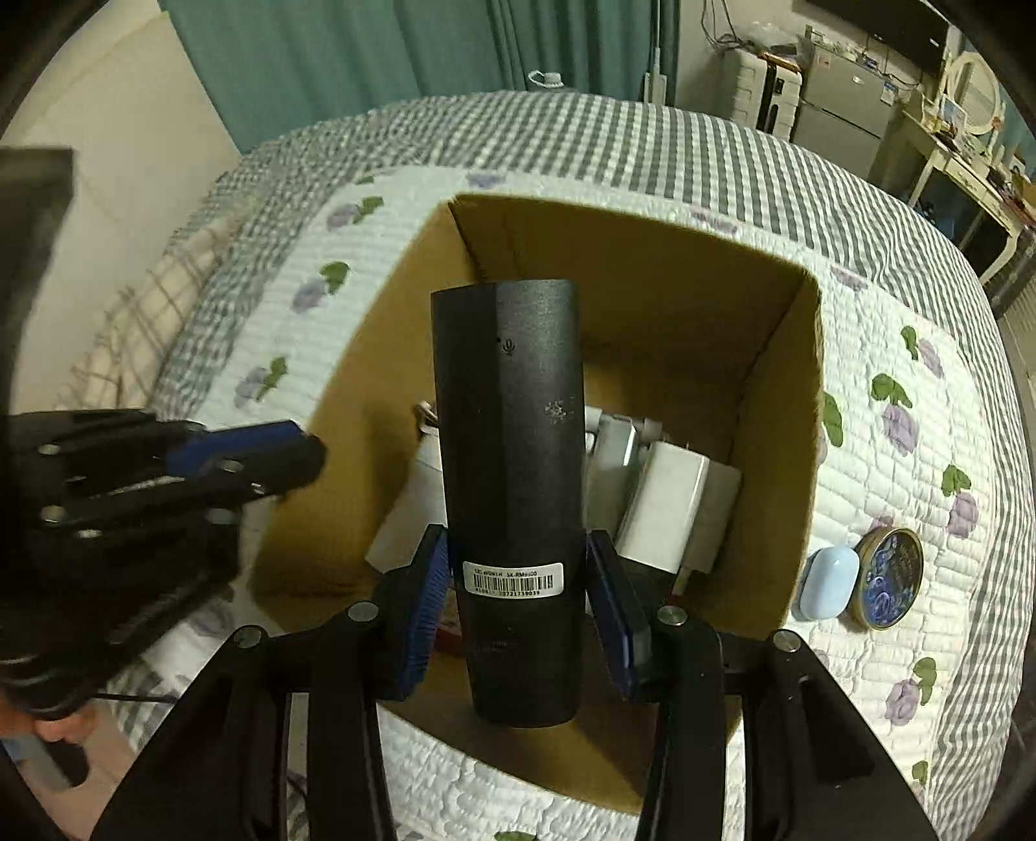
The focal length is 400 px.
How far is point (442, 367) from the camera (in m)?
0.099
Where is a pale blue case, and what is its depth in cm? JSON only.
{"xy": [833, 583], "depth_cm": 17.4}
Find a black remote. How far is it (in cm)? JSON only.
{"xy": [509, 452], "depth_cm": 9.5}
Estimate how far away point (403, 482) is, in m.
0.206
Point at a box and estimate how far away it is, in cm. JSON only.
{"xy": [648, 271], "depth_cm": 17.6}
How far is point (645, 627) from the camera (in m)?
0.071
